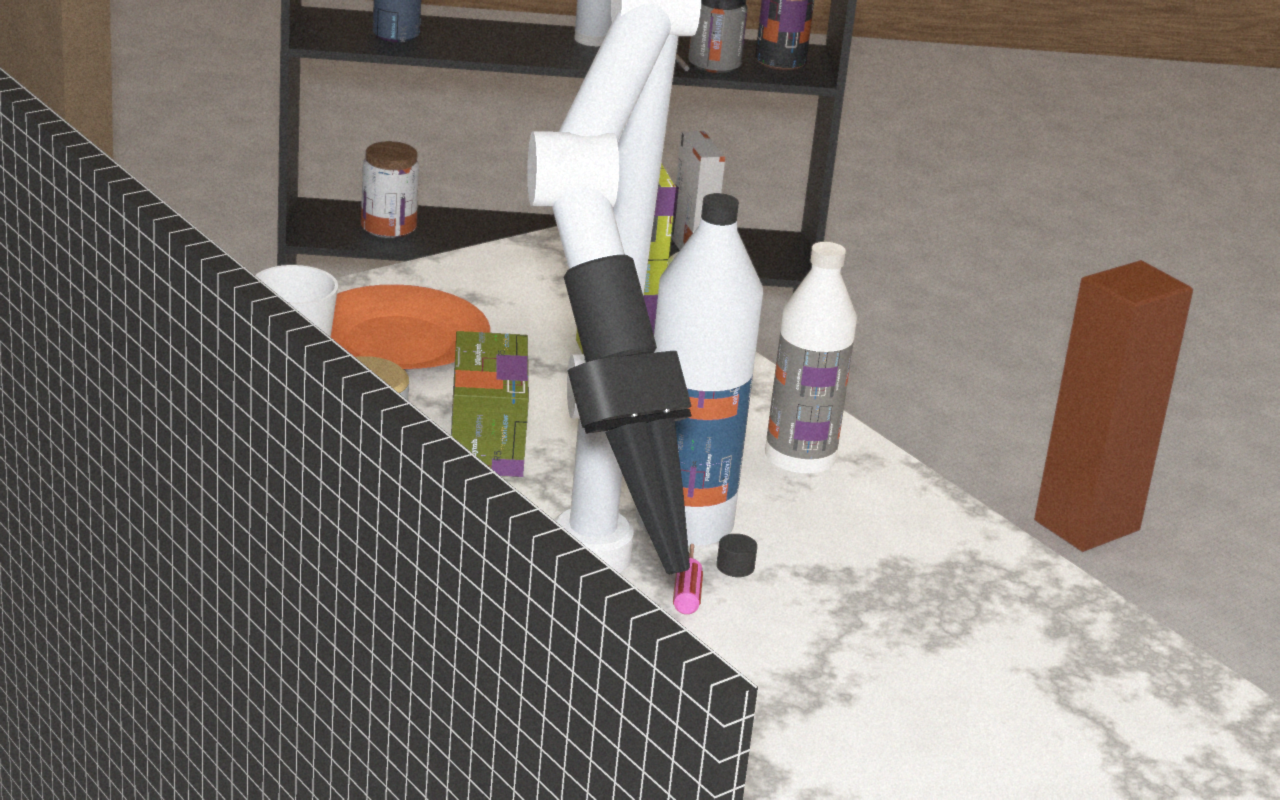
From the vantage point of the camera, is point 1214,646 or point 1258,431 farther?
point 1258,431

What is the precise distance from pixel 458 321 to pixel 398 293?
77 millimetres

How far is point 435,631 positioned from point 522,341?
31.98 inches

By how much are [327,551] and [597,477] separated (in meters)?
0.499

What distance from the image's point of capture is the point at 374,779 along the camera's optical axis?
1561mm

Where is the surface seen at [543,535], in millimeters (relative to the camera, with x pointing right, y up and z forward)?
(-53, -75, 1330)

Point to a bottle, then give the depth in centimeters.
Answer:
(712, 362), 201.7 centimeters

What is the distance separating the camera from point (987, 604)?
81.27 inches

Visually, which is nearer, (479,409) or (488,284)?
(479,409)

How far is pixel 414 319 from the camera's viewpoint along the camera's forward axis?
2423 mm

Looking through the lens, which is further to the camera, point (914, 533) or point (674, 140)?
point (674, 140)

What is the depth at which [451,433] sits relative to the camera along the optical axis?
2185mm

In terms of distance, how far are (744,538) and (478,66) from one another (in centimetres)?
143.3

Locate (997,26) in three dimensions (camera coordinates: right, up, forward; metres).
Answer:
(0.793, 0.829, 5.345)

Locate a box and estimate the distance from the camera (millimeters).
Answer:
[492,398], 2139 millimeters

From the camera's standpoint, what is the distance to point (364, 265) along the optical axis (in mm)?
4147

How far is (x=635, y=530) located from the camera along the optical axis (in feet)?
6.952

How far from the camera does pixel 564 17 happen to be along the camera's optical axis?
529.7cm

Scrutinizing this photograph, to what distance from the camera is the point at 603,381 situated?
1645mm
